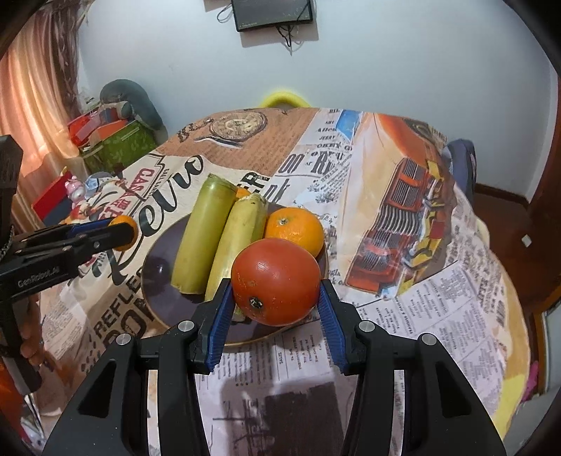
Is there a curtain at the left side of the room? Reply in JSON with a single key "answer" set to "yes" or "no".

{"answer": "yes"}

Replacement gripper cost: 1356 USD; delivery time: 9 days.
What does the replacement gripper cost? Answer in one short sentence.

The replacement gripper costs 1356 USD.

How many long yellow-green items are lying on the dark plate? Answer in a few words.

Two items

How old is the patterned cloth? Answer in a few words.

Can't tell from the photo

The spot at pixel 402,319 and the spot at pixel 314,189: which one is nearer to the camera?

the spot at pixel 402,319

